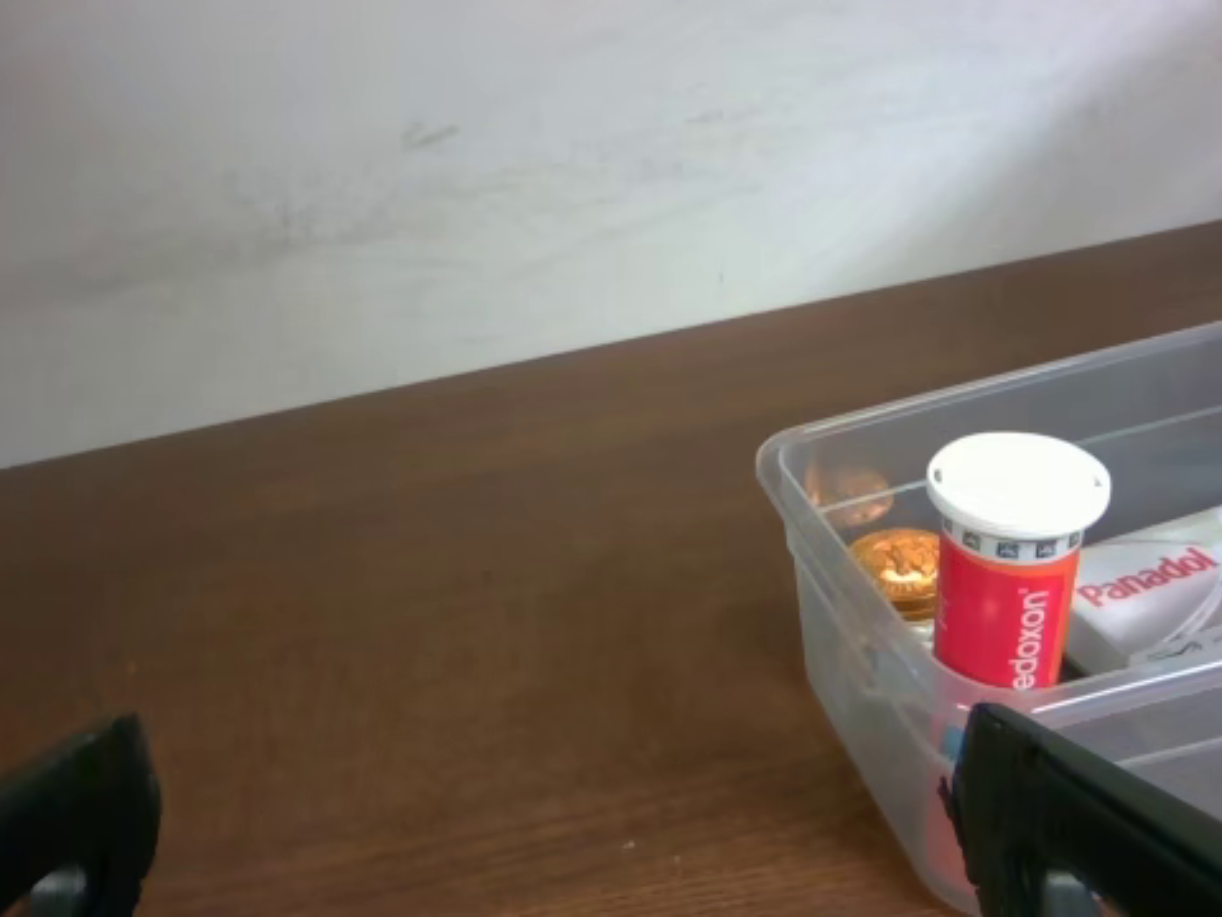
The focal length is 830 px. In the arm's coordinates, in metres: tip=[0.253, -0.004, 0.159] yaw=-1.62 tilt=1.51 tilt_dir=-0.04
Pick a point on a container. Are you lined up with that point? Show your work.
Container: at (1218, 411)
Spot straight below the gripper: below the image
Gap right in the image: about 0.228 m
Gap up in the image: about 0.204 m
Image right, in the arm's axes = (cos(yaw), sin(yaw)) = (cos(-1.62), sin(-1.62)) = (-0.049, -0.999)
Image up, in the arm's axes = (-sin(yaw), cos(yaw)) = (0.999, -0.049)
Move = gap right * image right + gap up * image up = 0.228 * (-0.049, -0.999) + 0.204 * (0.999, -0.049) = (0.193, -0.238) m
New position = tip + move = (0.253, -0.004) + (0.193, -0.238) = (0.446, -0.242) m
Distance to move = sqrt(0.193^2 + (-0.238)^2) = 0.306 m
Lined up (within 0.02 m)? 0.306 >= 0.02, so no
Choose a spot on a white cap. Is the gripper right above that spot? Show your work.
White cap: at (1014, 482)
Spot straight below the gripper: below the image
Gap right in the image: about 0.092 m
Gap up in the image: about 0.083 m
Image right, in the arm's axes = (cos(yaw), sin(yaw)) = (cos(-1.62), sin(-1.62)) = (-0.049, -0.999)
Image up, in the arm's axes = (-sin(yaw), cos(yaw)) = (0.999, -0.049)
Move = gap right * image right + gap up * image up = 0.092 * (-0.049, -0.999) + 0.083 * (0.999, -0.049) = (0.078, -0.096) m
New position = tip + move = (0.253, -0.004) + (0.078, -0.096) = (0.331, -0.100) m
Distance to move = sqrt(0.078^2 + (-0.096)^2) = 0.124 m
Lined up (within 0.02 m)? 0.124 >= 0.02, so no
